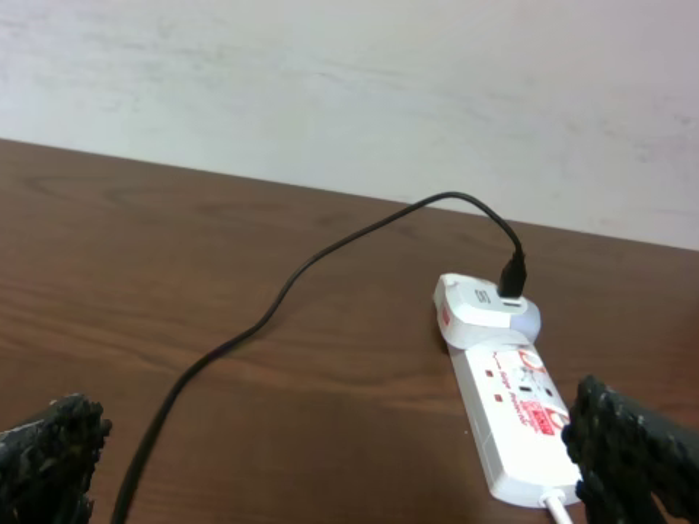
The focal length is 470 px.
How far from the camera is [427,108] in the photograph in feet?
1.892

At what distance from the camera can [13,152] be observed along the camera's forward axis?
0.579 m

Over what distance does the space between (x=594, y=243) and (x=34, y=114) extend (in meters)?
0.743

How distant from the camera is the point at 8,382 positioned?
288 millimetres

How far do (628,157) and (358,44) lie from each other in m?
0.367

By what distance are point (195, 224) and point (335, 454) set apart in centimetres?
30.5

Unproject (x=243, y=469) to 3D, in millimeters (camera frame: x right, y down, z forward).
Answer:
(-61, 120, 270)

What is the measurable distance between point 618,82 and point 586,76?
0.039m

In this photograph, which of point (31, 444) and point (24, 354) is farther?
point (24, 354)

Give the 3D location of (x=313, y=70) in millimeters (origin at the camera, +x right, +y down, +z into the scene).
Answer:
(-43, -225, 551)

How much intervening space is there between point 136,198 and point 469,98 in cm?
40.9

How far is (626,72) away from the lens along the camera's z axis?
55.7 cm

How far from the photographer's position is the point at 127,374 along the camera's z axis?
31.2cm

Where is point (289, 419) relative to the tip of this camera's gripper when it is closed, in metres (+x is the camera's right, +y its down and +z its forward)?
(-0.034, 0.069, 0.212)

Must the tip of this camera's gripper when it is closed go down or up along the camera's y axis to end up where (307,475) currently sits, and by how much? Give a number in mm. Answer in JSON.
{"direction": "down", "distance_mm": 90}

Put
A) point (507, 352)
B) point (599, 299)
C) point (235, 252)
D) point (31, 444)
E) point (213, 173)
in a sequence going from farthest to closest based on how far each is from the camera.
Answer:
point (213, 173), point (599, 299), point (235, 252), point (507, 352), point (31, 444)

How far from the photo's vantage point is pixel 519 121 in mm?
586

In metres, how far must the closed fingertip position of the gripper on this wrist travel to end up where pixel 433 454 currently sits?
0.235

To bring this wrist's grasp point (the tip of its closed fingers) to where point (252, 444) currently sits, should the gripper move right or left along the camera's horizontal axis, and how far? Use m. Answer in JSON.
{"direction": "left", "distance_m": 0.053}

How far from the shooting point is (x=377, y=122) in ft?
1.920

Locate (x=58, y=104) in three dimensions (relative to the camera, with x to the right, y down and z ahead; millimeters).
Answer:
(-364, -198, 565)

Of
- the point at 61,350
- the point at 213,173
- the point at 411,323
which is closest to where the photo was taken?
the point at 61,350

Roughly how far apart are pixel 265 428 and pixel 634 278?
479 millimetres

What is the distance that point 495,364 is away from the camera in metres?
0.349

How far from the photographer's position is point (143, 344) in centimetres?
33.8

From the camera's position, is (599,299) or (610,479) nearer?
(610,479)
